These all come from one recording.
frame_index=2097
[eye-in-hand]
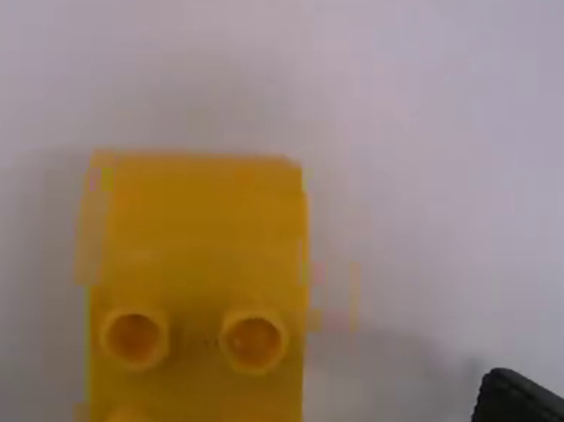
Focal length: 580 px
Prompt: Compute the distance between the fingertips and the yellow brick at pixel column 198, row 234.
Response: Something like 0.032 m.

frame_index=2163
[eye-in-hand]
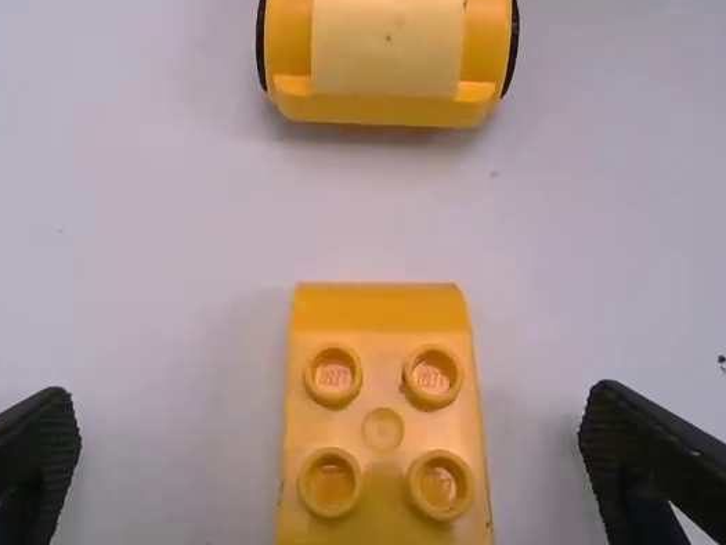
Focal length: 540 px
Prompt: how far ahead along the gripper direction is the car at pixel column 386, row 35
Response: That'd be 0.049 m.

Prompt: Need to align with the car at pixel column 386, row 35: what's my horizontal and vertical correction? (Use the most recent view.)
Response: Approximately 0.012 m to the right and 0.057 m up.

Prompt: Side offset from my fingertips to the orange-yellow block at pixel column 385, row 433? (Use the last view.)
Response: 0.008 m to the right, more or less.

